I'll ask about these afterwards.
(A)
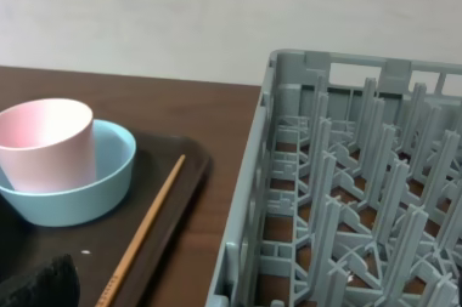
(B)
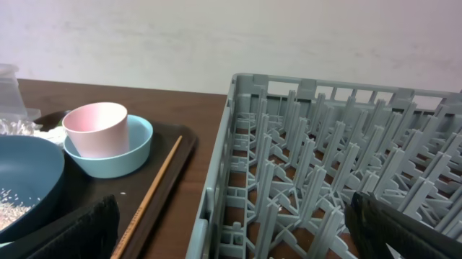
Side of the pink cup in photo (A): left.
